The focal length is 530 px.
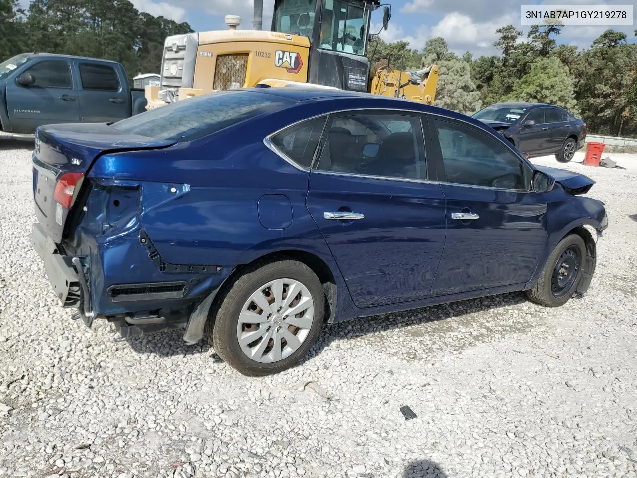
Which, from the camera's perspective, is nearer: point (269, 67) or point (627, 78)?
point (269, 67)

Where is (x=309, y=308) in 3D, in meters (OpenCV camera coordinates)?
(-0.06, 0.43, 3.32)

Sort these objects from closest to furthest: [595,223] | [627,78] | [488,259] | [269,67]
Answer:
[488,259] < [595,223] < [269,67] < [627,78]

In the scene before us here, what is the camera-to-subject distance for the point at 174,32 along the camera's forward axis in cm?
6156

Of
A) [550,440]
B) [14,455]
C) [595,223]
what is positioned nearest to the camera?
[14,455]

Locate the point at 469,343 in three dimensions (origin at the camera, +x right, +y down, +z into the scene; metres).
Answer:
(1.15, 0.80, 4.09)

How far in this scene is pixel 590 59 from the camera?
3838 centimetres

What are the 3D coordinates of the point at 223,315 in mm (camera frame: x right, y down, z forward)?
(-538, 434, 3023)

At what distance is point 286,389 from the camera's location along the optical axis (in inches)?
128

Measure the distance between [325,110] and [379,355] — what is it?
1.72 m

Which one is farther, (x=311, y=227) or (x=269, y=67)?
(x=269, y=67)

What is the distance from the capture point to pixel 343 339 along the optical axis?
395 centimetres

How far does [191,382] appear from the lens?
322 cm

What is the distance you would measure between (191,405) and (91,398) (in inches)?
21.5

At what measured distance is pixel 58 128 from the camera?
3373mm

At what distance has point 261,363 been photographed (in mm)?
3248

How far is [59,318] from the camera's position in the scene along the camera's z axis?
12.4 ft

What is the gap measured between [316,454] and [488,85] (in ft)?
152

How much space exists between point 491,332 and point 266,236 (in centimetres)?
232

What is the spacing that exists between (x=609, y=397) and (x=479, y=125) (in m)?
2.10

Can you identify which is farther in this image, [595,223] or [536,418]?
[595,223]

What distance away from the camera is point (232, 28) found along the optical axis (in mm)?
10117

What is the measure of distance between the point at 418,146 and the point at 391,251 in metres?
0.78
